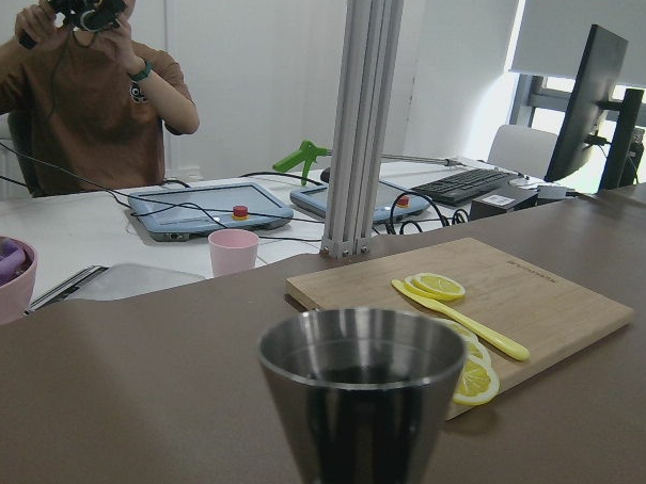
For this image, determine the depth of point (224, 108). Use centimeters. 262.5 centimeters
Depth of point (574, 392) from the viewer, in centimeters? 44.5 centimeters
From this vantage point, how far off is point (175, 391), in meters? 0.393 meters
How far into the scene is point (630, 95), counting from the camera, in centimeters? 116.6 centimeters
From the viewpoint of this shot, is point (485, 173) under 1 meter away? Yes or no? no
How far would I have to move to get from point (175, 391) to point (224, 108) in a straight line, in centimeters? 241.4 centimeters
